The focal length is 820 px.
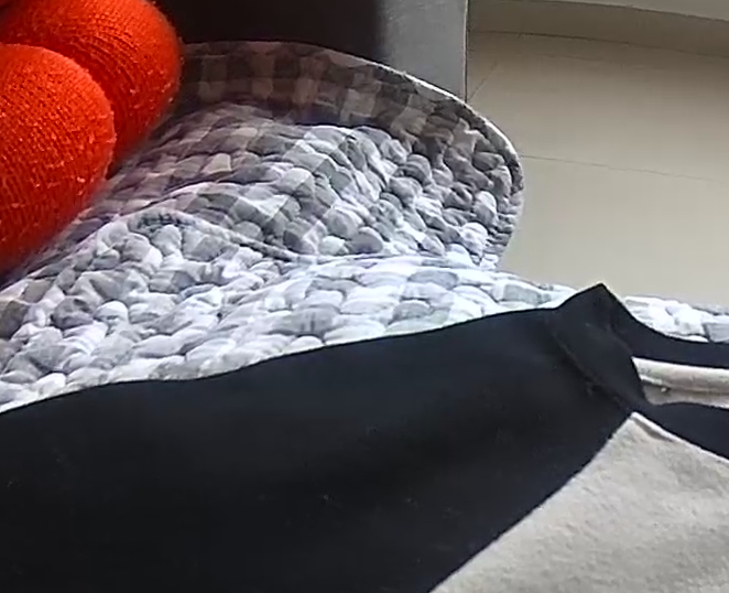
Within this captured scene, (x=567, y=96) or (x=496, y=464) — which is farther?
(x=567, y=96)

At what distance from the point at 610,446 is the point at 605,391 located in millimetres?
19

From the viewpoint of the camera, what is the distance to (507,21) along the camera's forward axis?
1.925 m

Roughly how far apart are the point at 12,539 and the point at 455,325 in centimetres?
13.3

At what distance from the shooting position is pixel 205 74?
0.505 meters

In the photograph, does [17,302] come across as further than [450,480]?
Yes

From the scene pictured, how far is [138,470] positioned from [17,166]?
7.04 inches

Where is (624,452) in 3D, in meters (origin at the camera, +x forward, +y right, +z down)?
(0.191, 0.063, 0.037)

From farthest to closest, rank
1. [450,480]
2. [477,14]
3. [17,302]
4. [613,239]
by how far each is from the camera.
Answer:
1. [477,14]
2. [613,239]
3. [17,302]
4. [450,480]

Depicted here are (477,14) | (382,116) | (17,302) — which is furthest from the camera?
(477,14)

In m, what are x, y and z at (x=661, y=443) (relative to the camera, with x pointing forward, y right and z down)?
(0.191, 0.073, 0.035)

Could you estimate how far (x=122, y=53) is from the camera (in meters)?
0.389

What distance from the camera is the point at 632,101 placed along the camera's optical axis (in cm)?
153.1

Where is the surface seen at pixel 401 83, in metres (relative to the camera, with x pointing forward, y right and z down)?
(0.478, 0.017, -0.127)

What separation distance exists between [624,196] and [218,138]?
908mm

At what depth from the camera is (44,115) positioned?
1.073 feet

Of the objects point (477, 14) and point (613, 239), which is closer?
point (613, 239)

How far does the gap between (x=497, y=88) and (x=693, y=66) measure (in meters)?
0.471

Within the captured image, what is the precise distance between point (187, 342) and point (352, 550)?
11.5cm

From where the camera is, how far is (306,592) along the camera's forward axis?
16.5 centimetres

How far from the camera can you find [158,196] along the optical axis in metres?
0.392

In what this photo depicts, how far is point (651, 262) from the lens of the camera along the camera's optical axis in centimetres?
104.7

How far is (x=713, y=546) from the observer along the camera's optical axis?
0.546ft
